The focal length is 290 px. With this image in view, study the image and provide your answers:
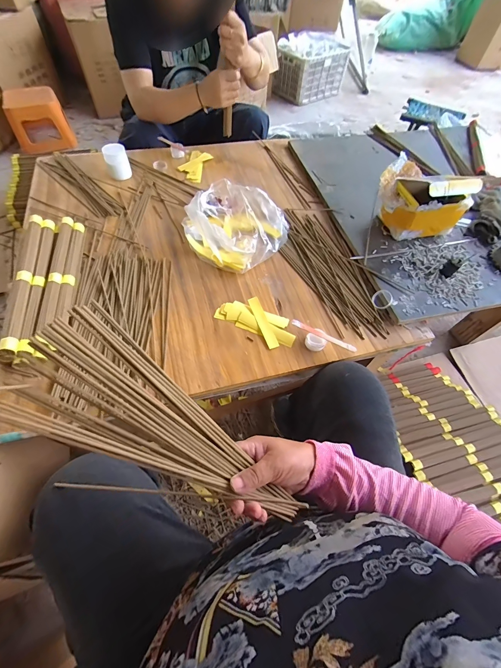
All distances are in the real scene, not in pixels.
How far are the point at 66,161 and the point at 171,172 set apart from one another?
0.912 feet

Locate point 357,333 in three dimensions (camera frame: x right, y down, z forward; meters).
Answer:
(0.203, -0.001, 0.552)

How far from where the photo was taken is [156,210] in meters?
0.700

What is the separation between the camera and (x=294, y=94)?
6.499 feet

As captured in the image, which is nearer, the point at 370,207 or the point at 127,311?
the point at 127,311

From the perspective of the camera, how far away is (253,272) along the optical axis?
62.1 cm

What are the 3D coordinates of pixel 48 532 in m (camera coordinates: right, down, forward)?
(-0.248, 0.243, 0.354)

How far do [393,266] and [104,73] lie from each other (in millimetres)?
1958

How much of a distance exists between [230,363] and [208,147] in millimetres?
712

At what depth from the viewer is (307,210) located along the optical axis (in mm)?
734

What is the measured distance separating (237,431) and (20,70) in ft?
7.054

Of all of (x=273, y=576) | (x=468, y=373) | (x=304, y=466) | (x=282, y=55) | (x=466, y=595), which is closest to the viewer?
(x=466, y=595)

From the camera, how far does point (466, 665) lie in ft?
0.459

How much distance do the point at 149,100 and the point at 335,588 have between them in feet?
3.648

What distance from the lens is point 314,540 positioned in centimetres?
26.2

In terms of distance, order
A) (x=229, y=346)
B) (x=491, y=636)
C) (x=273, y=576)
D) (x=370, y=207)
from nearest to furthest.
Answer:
(x=491, y=636)
(x=273, y=576)
(x=229, y=346)
(x=370, y=207)

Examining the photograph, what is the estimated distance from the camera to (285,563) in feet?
0.804

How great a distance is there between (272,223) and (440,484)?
0.702 metres

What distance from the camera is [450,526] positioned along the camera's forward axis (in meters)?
0.308

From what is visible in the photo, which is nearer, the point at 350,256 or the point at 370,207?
the point at 350,256

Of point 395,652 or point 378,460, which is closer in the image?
point 395,652

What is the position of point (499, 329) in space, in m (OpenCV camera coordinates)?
(0.969, -0.016, 1.124)

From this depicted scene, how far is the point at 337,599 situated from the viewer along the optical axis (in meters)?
0.200
